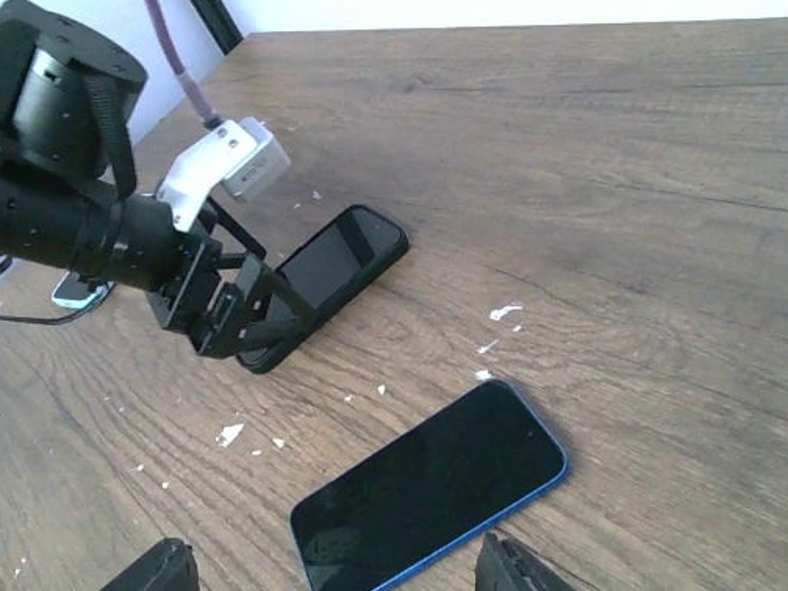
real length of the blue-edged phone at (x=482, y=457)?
14.7 cm
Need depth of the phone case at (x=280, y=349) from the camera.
43.0 cm
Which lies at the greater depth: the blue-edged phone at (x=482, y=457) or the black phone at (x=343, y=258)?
the black phone
